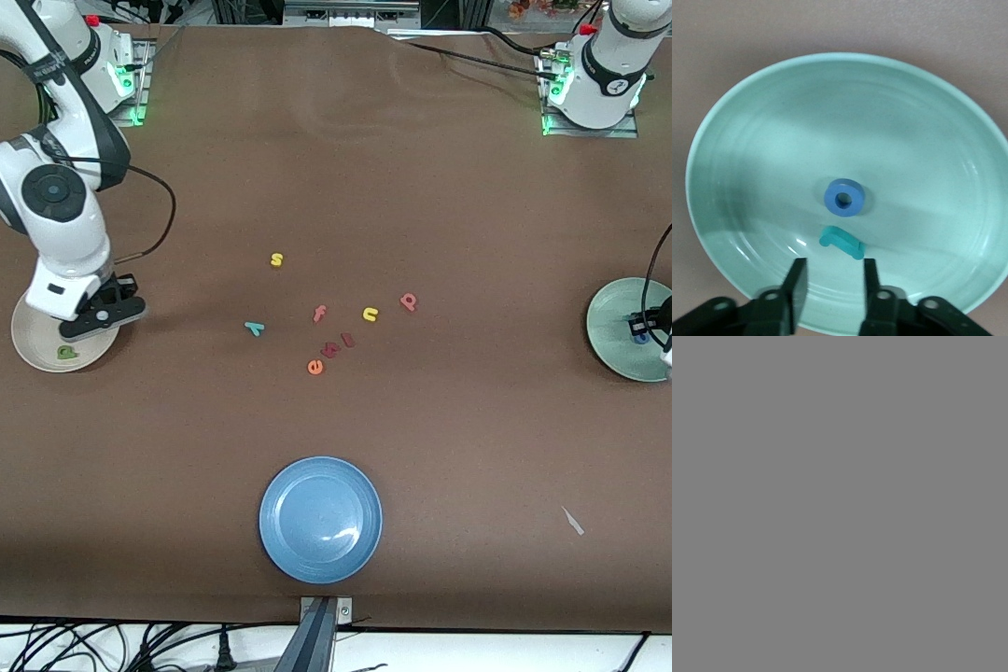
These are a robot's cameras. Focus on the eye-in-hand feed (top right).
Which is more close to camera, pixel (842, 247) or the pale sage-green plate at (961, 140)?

That would be the pale sage-green plate at (961, 140).

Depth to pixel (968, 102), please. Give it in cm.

It's 12 cm away.

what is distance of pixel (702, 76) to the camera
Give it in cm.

Close to 16 cm.

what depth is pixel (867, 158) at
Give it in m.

0.16 m, roughly.

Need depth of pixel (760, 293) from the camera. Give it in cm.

About 12 cm from the camera.

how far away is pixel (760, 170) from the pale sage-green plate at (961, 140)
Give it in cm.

Around 12 cm.

